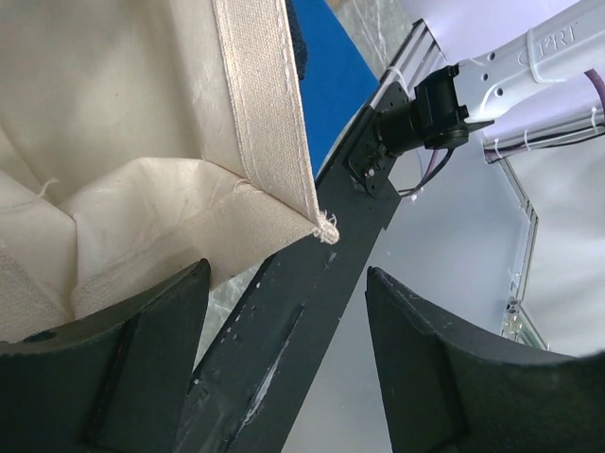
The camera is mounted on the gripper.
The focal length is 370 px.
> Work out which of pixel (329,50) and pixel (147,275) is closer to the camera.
pixel (147,275)
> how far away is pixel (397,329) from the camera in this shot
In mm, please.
about 104 millimetres
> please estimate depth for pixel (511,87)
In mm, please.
about 357 millimetres
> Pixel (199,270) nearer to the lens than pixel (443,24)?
yes
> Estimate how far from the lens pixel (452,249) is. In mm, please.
about 624 millimetres
